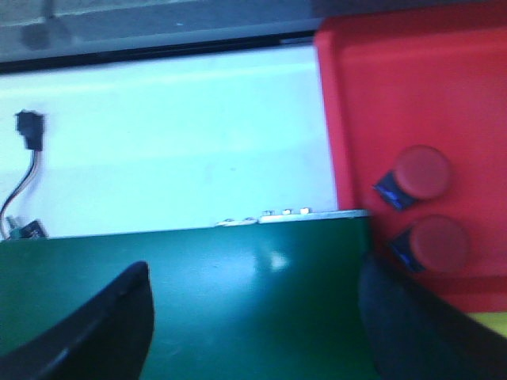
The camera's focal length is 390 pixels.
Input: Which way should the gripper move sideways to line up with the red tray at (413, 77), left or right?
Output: Right
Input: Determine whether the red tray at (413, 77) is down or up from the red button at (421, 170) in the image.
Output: Up
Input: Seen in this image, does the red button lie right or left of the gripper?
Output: Right
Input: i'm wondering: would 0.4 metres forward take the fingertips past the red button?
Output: Yes
